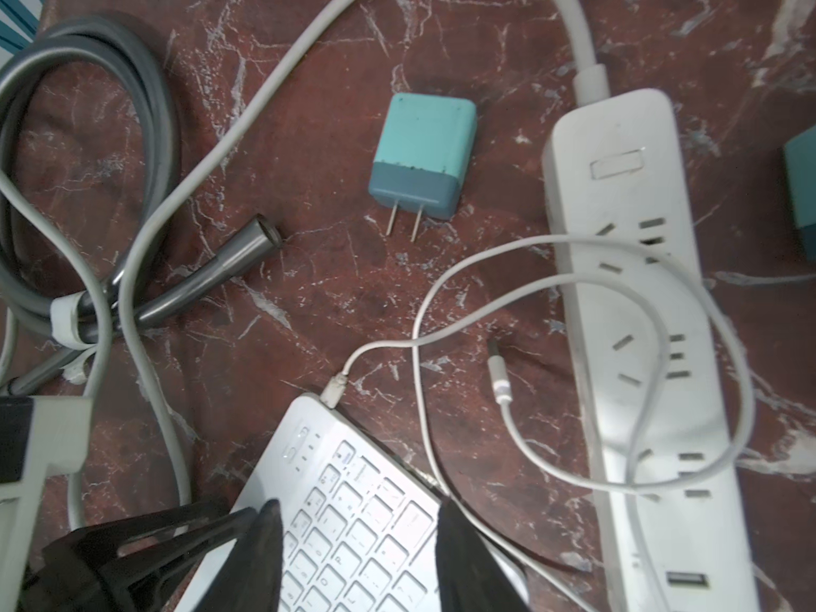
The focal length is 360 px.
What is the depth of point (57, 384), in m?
0.29
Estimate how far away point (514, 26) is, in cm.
17.3
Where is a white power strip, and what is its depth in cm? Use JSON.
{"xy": [611, 155], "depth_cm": 13.9}
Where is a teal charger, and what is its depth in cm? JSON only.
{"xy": [424, 149], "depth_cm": 16.3}
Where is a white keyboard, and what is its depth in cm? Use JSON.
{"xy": [357, 509], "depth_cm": 20.0}
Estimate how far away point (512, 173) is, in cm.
17.5
